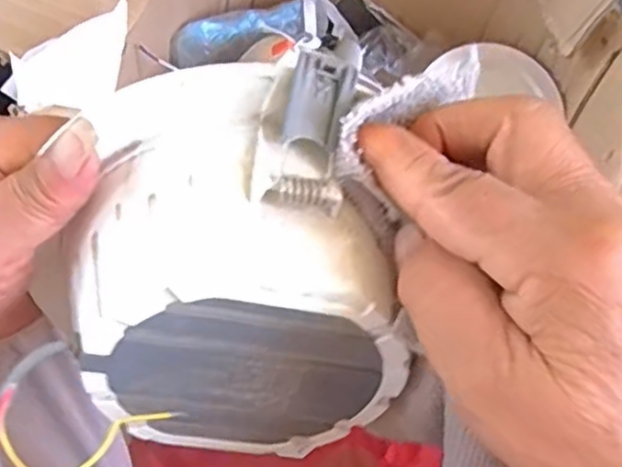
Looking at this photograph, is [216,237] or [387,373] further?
[387,373]

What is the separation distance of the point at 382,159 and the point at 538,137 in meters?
0.042

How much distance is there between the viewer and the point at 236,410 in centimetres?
24.3

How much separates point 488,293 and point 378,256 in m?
0.041

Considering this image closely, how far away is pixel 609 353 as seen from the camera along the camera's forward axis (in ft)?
0.546

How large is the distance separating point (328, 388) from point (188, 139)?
0.099 m

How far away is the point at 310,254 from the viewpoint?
7.96 inches

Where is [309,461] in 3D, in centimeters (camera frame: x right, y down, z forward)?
(-0.4, 28.6, 82.1)

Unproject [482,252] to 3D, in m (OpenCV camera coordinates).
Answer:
(0.044, 0.006, 0.185)

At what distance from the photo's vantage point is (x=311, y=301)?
20.2 centimetres

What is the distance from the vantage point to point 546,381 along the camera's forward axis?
169 mm

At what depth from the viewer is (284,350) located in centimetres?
21.9

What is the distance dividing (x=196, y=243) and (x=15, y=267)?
0.067m

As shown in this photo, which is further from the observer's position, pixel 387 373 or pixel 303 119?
pixel 387 373

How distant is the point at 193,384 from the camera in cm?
22.8

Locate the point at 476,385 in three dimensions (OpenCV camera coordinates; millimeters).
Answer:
(42, 40, 178)

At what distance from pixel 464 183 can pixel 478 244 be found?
0.66 inches

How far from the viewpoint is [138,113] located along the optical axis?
0.703ft

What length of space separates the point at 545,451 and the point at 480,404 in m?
0.019

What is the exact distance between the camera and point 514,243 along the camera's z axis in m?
0.180
